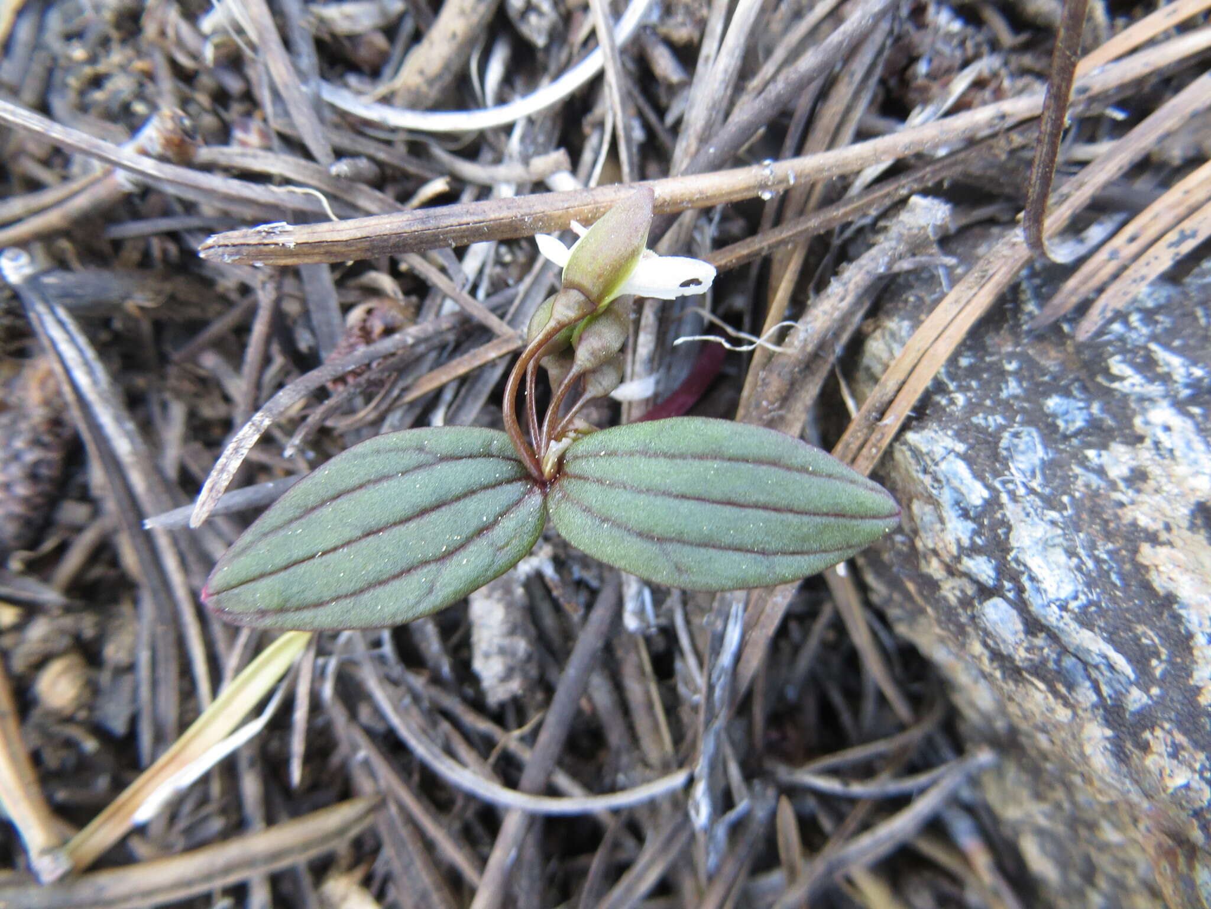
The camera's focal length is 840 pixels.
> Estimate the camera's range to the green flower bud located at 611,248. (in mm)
50 mm
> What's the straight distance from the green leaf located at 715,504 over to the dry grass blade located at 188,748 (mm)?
47 mm
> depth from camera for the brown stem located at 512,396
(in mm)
52 mm
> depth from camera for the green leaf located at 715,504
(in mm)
50 mm
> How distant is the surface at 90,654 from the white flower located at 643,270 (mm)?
54 mm
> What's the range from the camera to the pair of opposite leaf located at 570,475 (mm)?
53 mm
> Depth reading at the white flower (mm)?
54 mm
